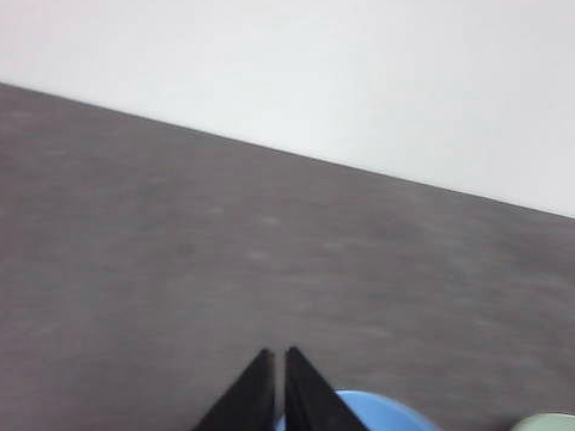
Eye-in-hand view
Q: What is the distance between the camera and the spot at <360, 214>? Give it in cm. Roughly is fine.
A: The camera is 72 cm from the spot at <360, 214>.
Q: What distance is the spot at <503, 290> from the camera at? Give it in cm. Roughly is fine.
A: Roughly 66 cm from the viewpoint.
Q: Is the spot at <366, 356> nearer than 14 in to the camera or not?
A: no
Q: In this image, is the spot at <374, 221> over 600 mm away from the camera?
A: yes
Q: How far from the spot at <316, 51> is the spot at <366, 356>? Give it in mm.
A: Just about 418 mm.
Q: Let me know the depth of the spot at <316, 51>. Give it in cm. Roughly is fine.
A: Roughly 72 cm.
